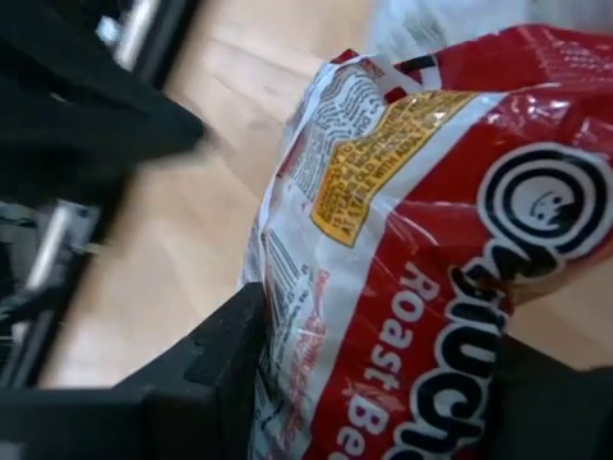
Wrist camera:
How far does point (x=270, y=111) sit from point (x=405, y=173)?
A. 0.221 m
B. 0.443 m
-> A
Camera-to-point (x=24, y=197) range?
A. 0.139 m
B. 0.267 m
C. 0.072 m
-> A
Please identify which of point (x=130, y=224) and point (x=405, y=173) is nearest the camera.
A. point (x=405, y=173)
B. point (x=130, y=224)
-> A
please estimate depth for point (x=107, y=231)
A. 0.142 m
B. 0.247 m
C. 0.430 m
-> C
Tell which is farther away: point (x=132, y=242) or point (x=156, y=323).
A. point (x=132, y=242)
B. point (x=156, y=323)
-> A
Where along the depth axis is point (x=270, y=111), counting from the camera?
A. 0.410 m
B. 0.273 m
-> B
